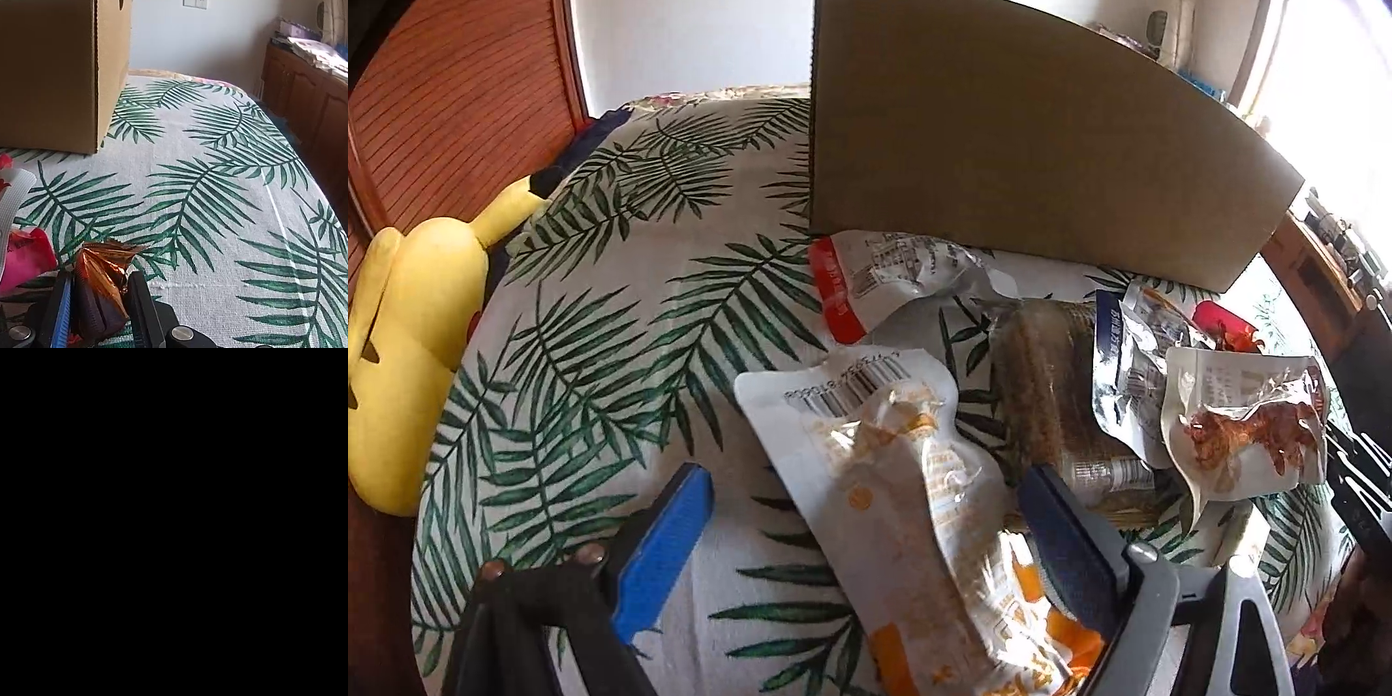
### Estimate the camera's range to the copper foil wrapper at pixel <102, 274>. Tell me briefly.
Depth: 10.1 centimetres.

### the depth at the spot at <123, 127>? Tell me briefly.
It's roughly 25.5 centimetres from the lens.

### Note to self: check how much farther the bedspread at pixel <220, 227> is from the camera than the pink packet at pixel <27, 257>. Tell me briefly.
Around 5.0 centimetres deeper.

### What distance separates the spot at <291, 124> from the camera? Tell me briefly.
Somewhere near 170.1 centimetres.

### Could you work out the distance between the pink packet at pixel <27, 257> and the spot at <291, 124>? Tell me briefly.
Roughly 183.4 centimetres in a straight line.

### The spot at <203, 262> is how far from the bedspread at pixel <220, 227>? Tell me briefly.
About 3.1 centimetres, straight-line.

